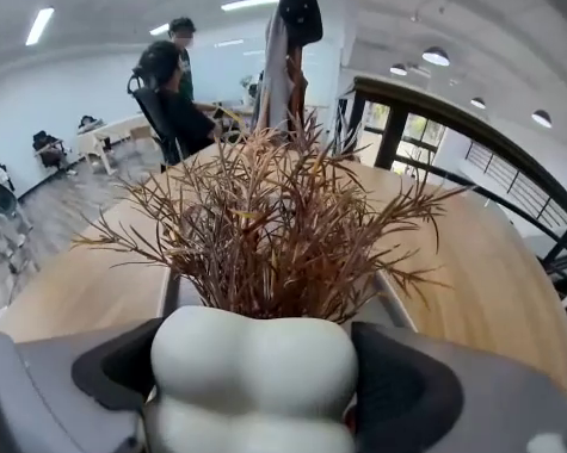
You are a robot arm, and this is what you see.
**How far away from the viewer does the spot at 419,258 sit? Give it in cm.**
26.3 cm.

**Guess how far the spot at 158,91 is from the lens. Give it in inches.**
28.1 in.

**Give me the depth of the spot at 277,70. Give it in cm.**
67.0 cm.

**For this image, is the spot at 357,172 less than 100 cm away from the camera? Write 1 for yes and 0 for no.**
1

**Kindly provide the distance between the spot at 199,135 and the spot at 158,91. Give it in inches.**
13.8 in.

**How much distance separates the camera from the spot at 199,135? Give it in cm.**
93.1 cm.

